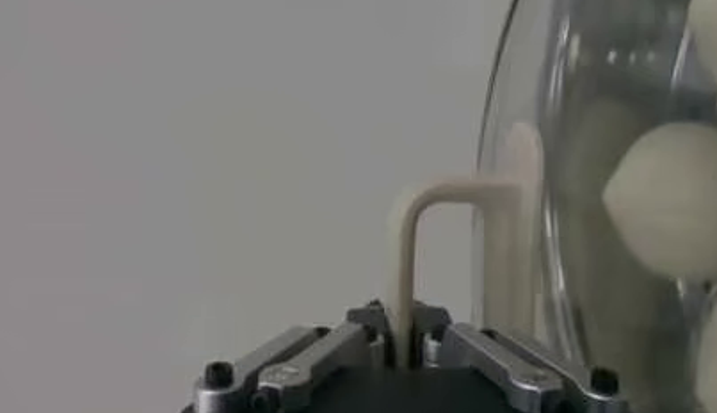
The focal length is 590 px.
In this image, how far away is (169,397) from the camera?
523 mm

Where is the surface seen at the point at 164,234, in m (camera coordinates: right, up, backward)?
(-0.165, -0.023, -0.506)

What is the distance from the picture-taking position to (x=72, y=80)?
49.2cm

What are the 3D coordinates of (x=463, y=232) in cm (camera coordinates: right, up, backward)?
(9.1, -2.2, -50.4)

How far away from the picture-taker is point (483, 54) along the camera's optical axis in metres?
0.483

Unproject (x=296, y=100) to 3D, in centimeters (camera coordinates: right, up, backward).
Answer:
(-5.2, 8.9, -49.1)

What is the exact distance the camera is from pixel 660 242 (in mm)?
271

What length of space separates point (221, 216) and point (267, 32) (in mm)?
159

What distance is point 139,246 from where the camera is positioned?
1.665 feet

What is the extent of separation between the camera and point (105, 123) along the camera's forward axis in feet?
1.626

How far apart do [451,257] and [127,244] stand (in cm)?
27.7

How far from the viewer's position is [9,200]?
19.90 inches

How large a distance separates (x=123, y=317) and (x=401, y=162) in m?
0.273

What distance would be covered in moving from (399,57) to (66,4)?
0.283m

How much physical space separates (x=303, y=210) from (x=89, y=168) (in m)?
0.185

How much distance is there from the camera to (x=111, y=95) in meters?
0.493

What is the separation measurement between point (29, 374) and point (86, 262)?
11.2cm

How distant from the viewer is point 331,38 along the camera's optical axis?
0.484 metres
